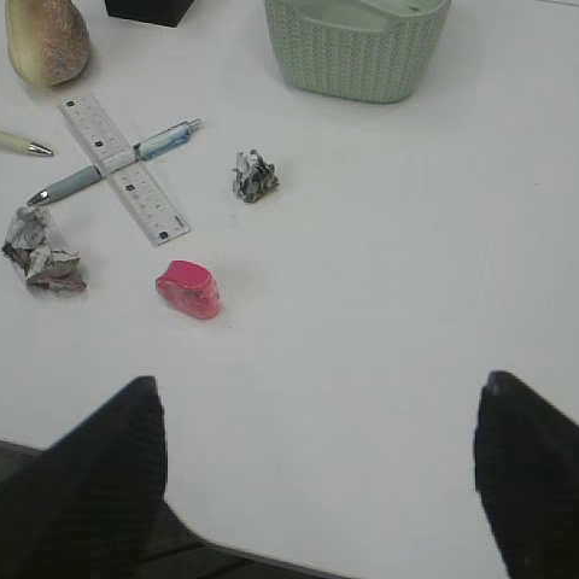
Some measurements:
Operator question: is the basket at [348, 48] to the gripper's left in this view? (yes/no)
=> no
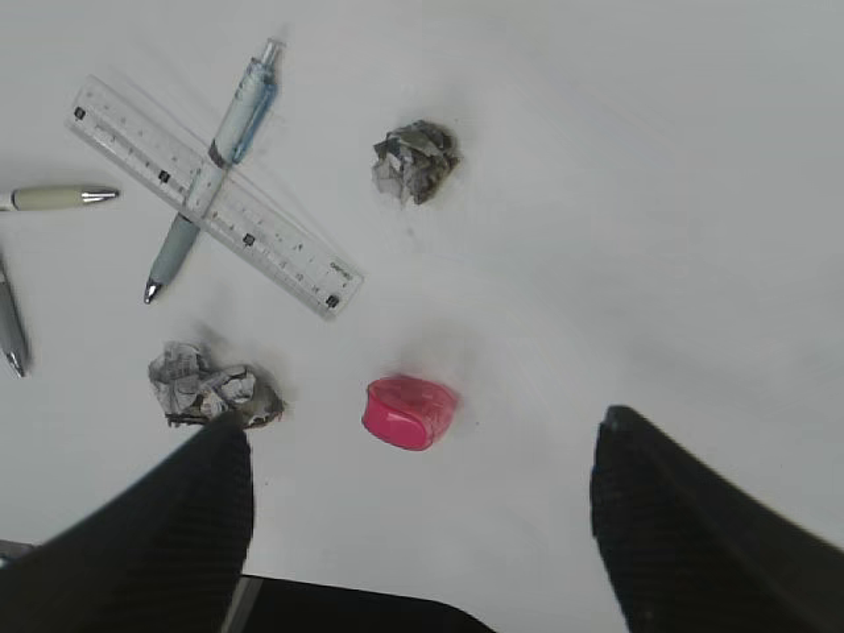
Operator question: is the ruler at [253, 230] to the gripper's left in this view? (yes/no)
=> yes
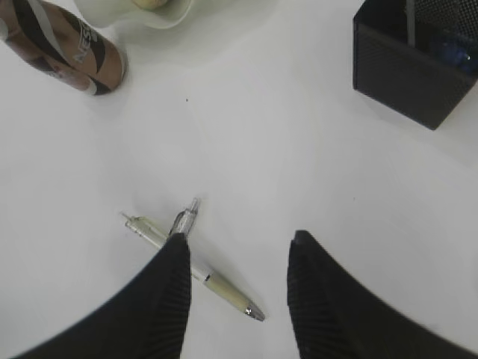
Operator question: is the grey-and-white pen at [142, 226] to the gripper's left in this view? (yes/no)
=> yes
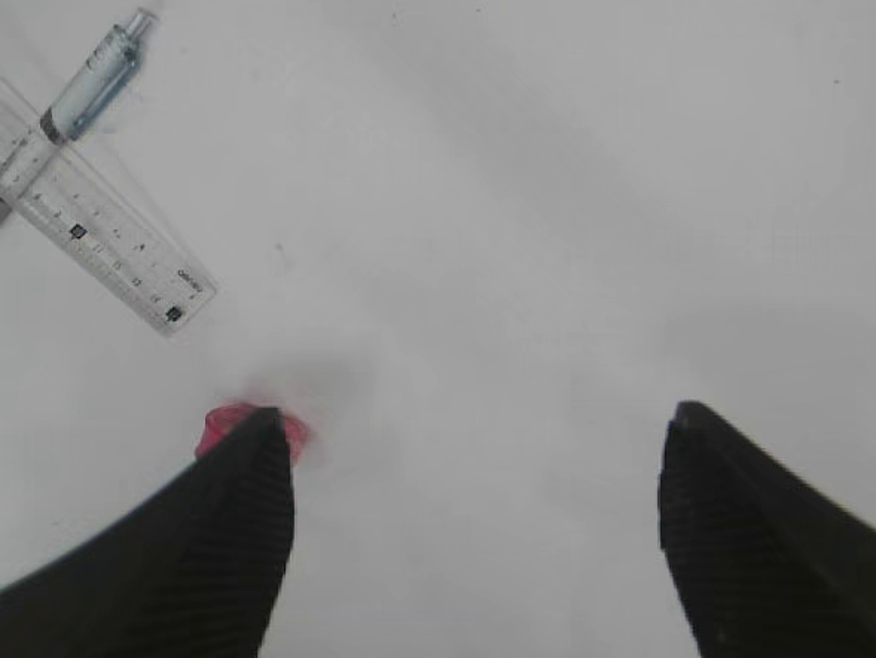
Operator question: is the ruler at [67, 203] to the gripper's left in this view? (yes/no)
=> yes
